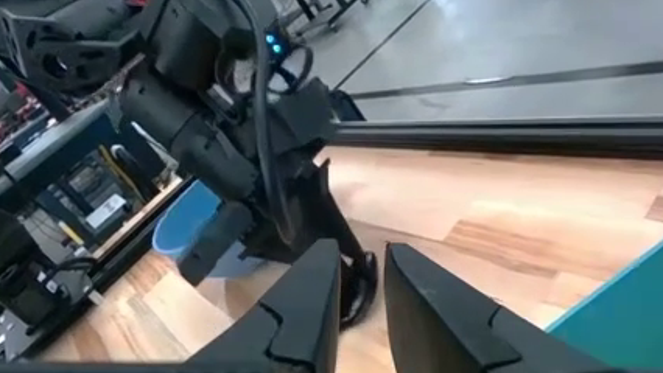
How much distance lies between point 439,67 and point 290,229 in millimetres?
2724

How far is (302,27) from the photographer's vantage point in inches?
196.67

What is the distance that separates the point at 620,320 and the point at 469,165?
0.232 m

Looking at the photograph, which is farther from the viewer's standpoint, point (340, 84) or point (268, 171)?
point (340, 84)

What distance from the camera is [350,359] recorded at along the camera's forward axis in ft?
1.069

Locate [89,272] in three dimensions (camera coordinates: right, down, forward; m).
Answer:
(-0.322, 0.115, 0.662)

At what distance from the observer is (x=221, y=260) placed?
439 millimetres

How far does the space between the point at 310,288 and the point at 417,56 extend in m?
3.299

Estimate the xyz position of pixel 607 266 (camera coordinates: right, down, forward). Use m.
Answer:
(0.148, 0.043, 0.275)

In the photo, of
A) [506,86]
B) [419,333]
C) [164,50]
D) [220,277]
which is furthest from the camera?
[506,86]

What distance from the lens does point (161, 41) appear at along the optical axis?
317 mm

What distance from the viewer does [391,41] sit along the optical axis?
3.743 metres

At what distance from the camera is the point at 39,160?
3.385 feet

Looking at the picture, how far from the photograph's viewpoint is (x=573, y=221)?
0.313 metres

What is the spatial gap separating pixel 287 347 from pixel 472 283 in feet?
0.905

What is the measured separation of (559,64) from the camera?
2235 mm

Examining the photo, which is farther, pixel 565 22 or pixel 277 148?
pixel 565 22

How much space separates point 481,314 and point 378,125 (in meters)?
0.469

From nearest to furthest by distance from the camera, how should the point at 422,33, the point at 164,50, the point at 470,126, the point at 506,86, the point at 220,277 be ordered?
the point at 164,50
the point at 470,126
the point at 220,277
the point at 506,86
the point at 422,33

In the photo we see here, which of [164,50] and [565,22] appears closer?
[164,50]

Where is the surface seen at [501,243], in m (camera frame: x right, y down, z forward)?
(0.110, 0.037, 0.332)

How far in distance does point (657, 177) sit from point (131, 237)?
634mm

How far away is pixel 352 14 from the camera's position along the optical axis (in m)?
4.893
